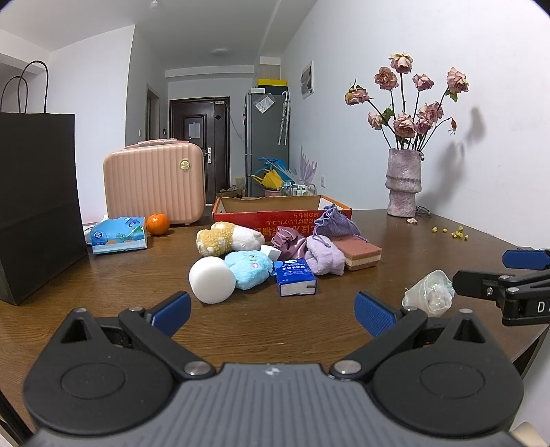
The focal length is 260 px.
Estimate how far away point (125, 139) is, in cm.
243.9
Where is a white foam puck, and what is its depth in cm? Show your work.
Location: (210, 276)
Opposite edges: (197, 260), (224, 299)
Apparent size = sqrt((224 - 197)^2 + (299 - 260)^2) = 47 px
True size: about 6.4 cm
Depth = focal length * true size / apparent size = 260 * 6.4 / 47 = 35.4 cm
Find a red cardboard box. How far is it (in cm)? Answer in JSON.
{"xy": [262, 215], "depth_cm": 57.2}
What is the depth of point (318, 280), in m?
0.405
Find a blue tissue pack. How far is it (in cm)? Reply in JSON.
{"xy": [123, 233], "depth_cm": 50.1}
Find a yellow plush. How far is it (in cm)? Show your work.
Location: (224, 238)
Opposite edges: (196, 242), (260, 232)
Apparent size = sqrt((260 - 196)^2 + (242 - 232)^2) = 65 px
True size: about 12.5 cm
Depth = focal length * true size / apparent size = 260 * 12.5 / 65 = 50.0 cm
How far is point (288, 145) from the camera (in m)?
3.260
